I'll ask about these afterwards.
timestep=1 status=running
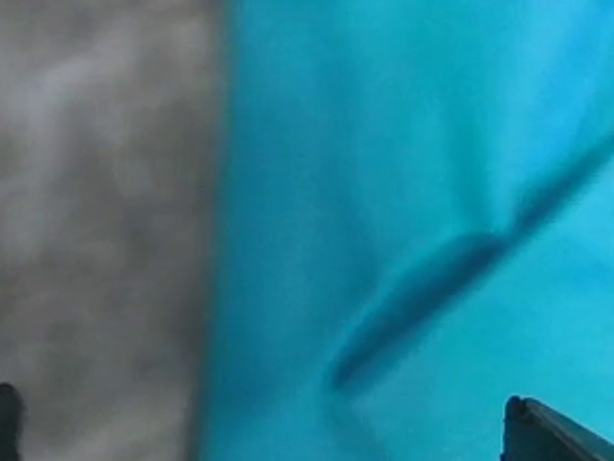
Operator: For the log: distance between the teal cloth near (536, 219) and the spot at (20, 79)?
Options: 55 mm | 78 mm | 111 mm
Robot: 111 mm
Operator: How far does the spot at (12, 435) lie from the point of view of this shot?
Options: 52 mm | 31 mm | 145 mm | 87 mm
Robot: 145 mm
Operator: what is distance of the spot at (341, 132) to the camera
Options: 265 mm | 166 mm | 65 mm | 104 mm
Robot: 166 mm
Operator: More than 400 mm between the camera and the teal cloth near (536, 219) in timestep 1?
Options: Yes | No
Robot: No
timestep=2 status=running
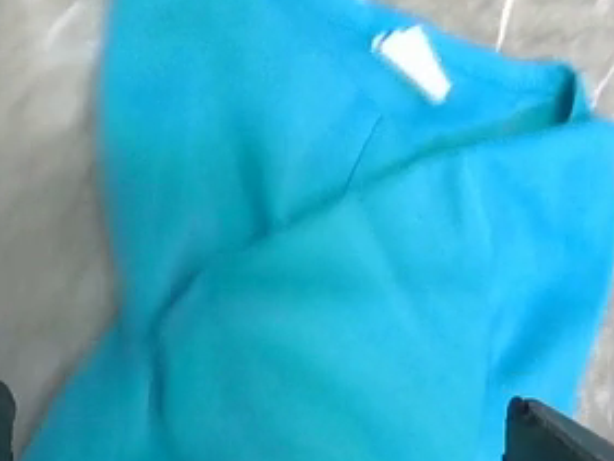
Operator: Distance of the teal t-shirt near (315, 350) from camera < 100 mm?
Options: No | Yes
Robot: No
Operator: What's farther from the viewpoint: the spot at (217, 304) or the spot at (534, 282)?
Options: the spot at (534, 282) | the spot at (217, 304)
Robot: the spot at (534, 282)
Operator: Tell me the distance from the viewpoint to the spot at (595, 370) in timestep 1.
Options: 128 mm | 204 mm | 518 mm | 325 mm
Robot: 204 mm
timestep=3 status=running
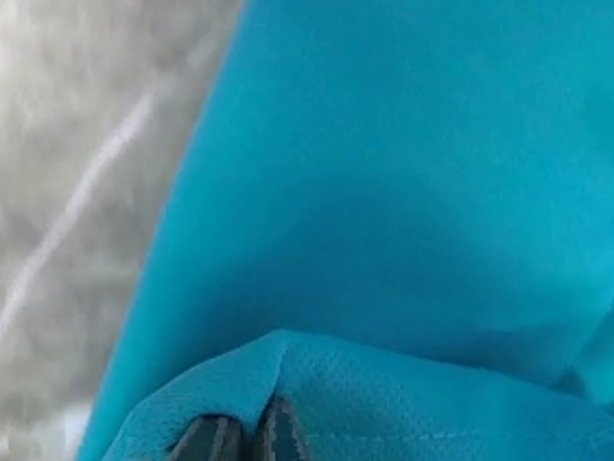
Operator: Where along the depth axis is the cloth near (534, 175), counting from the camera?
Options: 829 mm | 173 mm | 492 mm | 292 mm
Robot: 173 mm
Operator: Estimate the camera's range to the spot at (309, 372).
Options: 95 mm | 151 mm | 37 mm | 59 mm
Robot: 151 mm
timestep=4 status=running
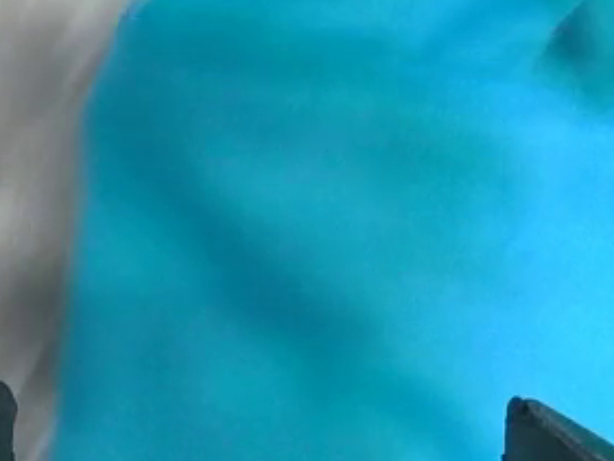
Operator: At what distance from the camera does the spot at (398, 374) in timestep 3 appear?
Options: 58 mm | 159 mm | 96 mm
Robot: 159 mm
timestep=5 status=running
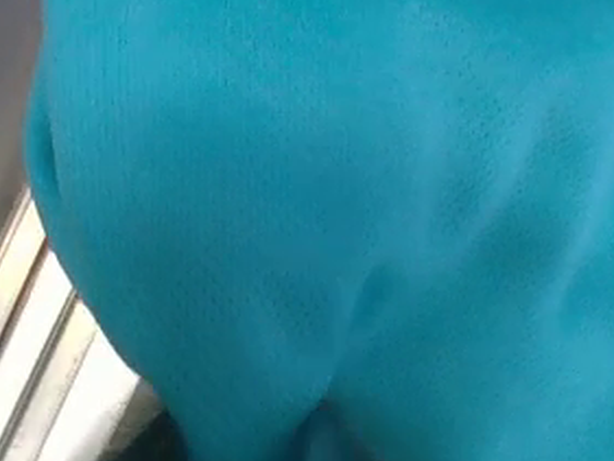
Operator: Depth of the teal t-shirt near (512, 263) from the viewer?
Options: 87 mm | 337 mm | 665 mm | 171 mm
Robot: 171 mm
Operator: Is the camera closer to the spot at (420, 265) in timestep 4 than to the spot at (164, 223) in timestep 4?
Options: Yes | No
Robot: No
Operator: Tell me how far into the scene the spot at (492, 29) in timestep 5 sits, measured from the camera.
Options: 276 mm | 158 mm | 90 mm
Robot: 158 mm
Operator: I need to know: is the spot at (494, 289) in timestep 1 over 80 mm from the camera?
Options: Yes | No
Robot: Yes
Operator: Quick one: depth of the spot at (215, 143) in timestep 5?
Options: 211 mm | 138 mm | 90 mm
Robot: 138 mm
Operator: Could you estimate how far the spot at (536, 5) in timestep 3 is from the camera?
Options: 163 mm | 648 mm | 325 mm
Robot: 163 mm
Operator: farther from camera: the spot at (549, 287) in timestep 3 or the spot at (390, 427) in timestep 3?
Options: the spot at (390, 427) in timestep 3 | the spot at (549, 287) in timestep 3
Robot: the spot at (549, 287) in timestep 3
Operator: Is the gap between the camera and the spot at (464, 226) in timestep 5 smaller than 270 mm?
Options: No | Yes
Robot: Yes
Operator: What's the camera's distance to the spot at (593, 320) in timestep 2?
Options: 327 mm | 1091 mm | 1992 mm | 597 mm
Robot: 327 mm
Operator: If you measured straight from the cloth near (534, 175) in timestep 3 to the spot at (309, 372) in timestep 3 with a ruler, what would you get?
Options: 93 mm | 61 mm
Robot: 61 mm
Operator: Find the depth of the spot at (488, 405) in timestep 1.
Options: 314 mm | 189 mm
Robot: 189 mm
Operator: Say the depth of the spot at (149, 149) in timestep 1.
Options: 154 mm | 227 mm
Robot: 154 mm
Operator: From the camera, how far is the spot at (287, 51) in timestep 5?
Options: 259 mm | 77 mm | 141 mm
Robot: 141 mm
